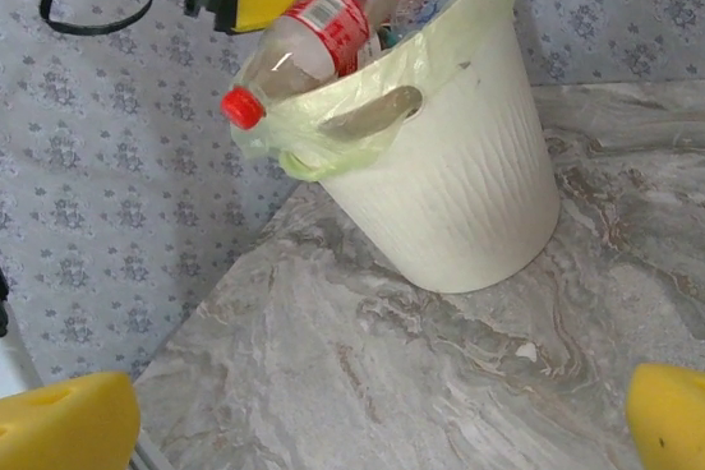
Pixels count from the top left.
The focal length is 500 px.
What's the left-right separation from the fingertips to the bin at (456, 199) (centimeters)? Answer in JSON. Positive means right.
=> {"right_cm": 7.2}
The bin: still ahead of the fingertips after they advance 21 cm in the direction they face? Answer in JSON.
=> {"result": true}
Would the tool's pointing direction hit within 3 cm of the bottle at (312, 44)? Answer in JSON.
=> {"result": false}
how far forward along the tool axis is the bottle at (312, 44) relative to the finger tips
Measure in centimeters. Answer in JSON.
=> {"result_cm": 32.4}
